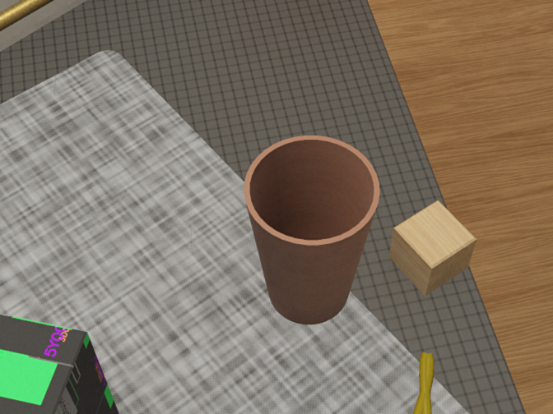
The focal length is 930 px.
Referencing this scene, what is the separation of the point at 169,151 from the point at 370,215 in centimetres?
21.1

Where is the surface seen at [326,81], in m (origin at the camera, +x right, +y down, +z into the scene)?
(0.037, -0.093, 0.687)

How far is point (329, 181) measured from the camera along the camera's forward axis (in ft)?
1.766

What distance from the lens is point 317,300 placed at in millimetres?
538

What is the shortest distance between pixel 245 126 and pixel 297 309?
166 mm

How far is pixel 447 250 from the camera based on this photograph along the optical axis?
558 mm

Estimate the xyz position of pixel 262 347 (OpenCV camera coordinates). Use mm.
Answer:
(-8, 86, 562)

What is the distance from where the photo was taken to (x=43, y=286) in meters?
0.589

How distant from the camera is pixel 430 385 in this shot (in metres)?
0.541

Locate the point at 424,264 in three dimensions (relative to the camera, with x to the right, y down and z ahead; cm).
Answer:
(8.9, 3.5, 55.8)

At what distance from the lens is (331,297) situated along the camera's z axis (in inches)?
21.30

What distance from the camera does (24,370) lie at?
35.0 cm

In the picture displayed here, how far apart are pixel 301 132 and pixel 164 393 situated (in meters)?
0.215

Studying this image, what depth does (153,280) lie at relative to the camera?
1.937 ft

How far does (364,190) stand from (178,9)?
29.1 centimetres

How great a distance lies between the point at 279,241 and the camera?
48.2 centimetres
